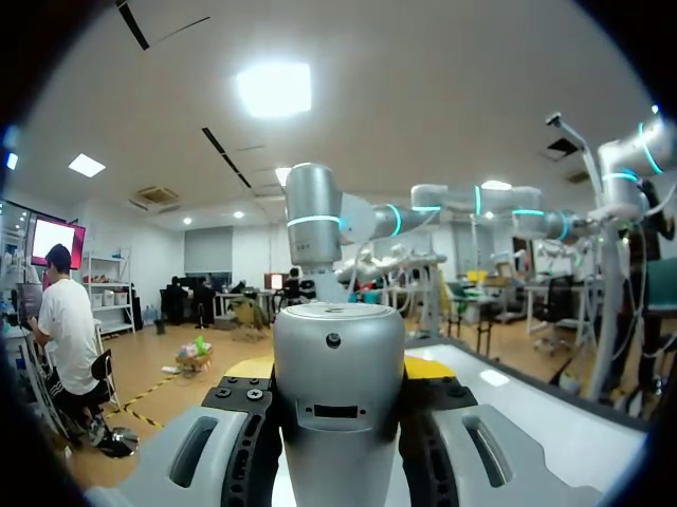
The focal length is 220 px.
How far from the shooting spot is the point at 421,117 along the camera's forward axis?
1931mm

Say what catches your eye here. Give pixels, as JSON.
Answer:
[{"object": "inspection probe", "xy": [339, 392]}, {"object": "whiteboard", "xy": [550, 406]}]

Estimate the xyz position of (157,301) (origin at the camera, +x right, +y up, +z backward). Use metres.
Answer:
(-4.319, -0.930, -3.788)

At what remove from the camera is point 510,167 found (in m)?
2.653

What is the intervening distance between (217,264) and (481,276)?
6.117 meters

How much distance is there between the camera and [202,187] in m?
3.081

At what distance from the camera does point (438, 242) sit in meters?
4.682

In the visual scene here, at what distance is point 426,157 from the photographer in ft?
9.121

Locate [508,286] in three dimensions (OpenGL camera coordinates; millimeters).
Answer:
(3153, -488, -3450)

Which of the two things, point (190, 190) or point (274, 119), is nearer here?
point (274, 119)

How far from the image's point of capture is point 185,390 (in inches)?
57.42

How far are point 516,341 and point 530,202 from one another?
2795mm

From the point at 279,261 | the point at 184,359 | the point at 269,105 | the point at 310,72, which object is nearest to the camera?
the point at 310,72

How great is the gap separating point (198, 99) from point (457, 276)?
17.654 ft

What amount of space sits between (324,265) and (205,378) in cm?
233.7

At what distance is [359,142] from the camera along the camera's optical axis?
8.065 feet

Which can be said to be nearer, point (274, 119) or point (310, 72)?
point (310, 72)

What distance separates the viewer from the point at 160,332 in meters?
3.127
